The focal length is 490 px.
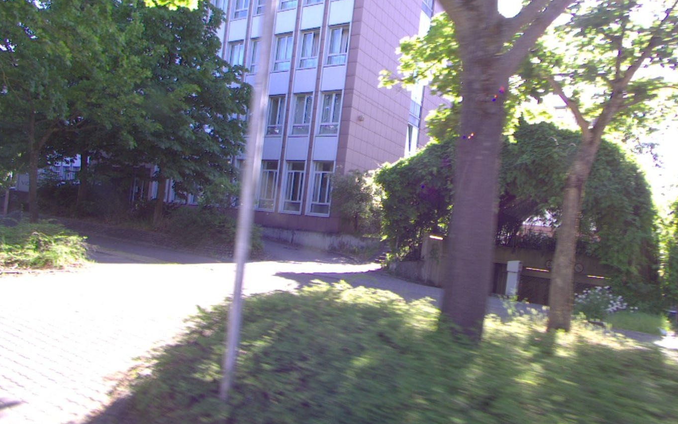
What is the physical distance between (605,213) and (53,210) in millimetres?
24355

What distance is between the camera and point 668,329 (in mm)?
10018

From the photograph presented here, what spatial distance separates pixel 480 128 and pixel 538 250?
29.0m

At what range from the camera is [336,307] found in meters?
4.63

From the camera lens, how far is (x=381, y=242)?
22.2 m

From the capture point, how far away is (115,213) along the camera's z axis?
27251 millimetres

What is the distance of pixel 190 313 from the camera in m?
6.94

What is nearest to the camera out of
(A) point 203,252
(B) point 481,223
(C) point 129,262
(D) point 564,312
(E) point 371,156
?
(B) point 481,223

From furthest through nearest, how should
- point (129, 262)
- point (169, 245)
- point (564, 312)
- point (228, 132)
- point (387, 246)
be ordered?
point (387, 246) → point (228, 132) → point (169, 245) → point (129, 262) → point (564, 312)

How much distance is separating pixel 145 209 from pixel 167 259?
9915 mm

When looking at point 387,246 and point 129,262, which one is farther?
point 387,246

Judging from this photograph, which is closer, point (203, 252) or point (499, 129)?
point (499, 129)

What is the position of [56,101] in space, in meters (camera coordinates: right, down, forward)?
(-8.10, -3.02, 15.03)

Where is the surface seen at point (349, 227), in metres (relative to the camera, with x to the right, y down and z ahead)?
(0.60, 0.79, 25.40)

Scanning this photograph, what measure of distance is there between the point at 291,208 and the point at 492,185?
23.5 m

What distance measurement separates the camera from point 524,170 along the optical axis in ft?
51.3

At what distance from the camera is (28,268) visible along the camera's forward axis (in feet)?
31.3

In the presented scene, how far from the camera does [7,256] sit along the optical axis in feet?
31.5

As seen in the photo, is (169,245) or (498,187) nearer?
(498,187)

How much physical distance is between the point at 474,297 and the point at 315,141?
22747 millimetres

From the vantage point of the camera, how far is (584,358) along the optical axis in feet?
12.7

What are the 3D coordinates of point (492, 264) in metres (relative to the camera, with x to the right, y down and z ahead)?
(1.26, 0.41, 3.93)

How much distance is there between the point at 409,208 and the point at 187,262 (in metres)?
8.22
